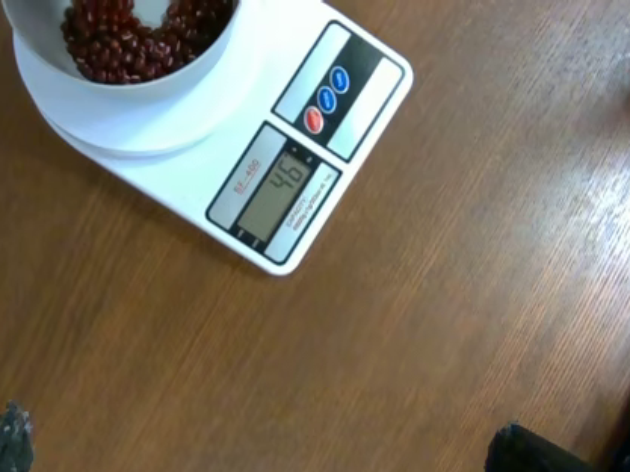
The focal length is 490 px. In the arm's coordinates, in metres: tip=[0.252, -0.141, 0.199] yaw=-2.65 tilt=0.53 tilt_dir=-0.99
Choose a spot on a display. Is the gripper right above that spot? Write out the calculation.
Display: pixel (287, 176)
Spot straight below the gripper: (282, 351)
Error right in the picture ≈ 0.002 m
Error up in the picture ≈ 0.104 m
Picture right, in the arm's axes = (cos(yaw), sin(yaw)) = (cos(-2.65), sin(-2.65)) = (-0.882, -0.472)
Picture up, in the arm's axes = (-sin(yaw), cos(yaw)) = (0.472, -0.882)
Move = error right * picture right + error up * picture up = 0.002 * (-0.882, -0.472) + 0.104 * (0.472, -0.882) = (0.047, -0.093) m
Goal = tip + move = (0.252, -0.141) + (0.047, -0.093) = (0.299, -0.234) m
Distance to move = sqrt(0.047^2 + (-0.093)^2) = 0.104 m
Lined up (within 0.02 m)? 0.104 >= 0.02, so no
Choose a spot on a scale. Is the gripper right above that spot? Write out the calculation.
Scale: pixel (247, 149)
Spot straight below the gripper: (282, 351)
Error right in the picture ≈ -0.021 m
Error up in the picture ≈ 0.119 m
Picture right, in the arm's axes = (cos(yaw), sin(yaw)) = (cos(-2.65), sin(-2.65)) = (-0.882, -0.472)
Picture up, in the arm's axes = (-sin(yaw), cos(yaw)) = (0.472, -0.882)
Move = error right * picture right + error up * picture up = -0.021 * (-0.882, -0.472) + 0.119 * (0.472, -0.882) = (0.075, -0.095) m
Goal = tip + move = (0.252, -0.141) + (0.075, -0.095) = (0.327, -0.236) m
Distance to move = sqrt(0.075^2 + (-0.095)^2) = 0.121 m
Lined up (within 0.02 m)? 0.121 >= 0.02, so no
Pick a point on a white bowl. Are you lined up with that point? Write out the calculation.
White bowl: pixel (40, 21)
Spot straight below the gripper: (282, 351)
Error right in the picture ≈ -0.128 m
Error up in the picture ≈ 0.175 m
Picture right, in the arm's axes = (cos(yaw), sin(yaw)) = (cos(-2.65), sin(-2.65)) = (-0.882, -0.472)
Picture up, in the arm's axes = (-sin(yaw), cos(yaw)) = (0.472, -0.882)
Move = error right * picture right + error up * picture up = -0.128 * (-0.882, -0.472) + 0.175 * (0.472, -0.882) = (0.195, -0.094) m
Goal = tip + move = (0.252, -0.141) + (0.195, -0.094) = (0.447, -0.235) m
Distance to move = sqrt(0.195^2 + (-0.094)^2) = 0.216 m
Lined up (within 0.02 m)? 0.216 >= 0.02, so no
